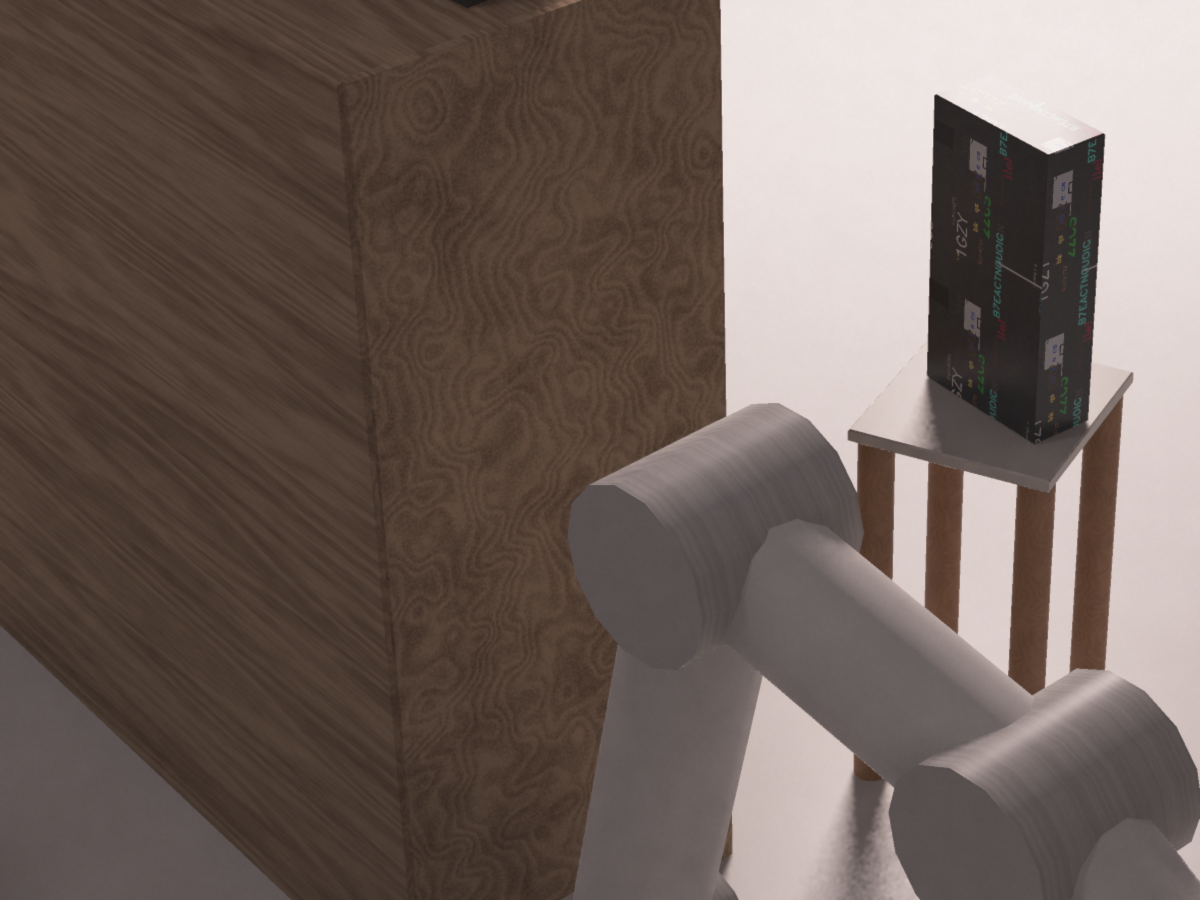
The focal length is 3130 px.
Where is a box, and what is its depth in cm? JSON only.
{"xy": [1013, 256], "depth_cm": 164.8}
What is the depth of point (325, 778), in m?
1.665
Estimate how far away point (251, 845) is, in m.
1.785
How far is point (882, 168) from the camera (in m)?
2.475
